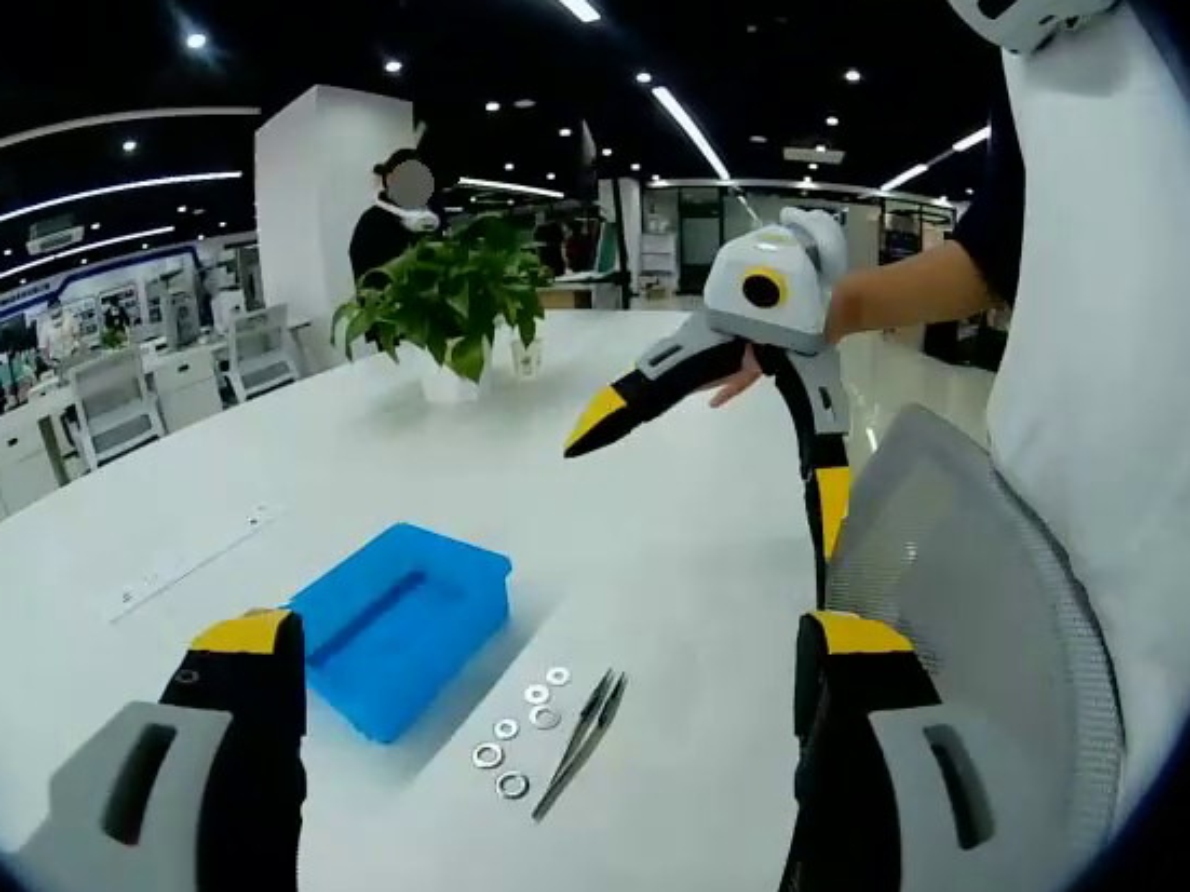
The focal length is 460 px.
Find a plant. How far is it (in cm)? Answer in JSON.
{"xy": [439, 299], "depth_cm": 70.6}
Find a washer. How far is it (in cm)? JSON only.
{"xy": [487, 757], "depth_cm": 21.5}
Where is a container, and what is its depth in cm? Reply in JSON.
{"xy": [404, 607], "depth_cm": 34.2}
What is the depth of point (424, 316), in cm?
71.6
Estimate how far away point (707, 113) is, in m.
3.898
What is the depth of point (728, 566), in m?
0.366
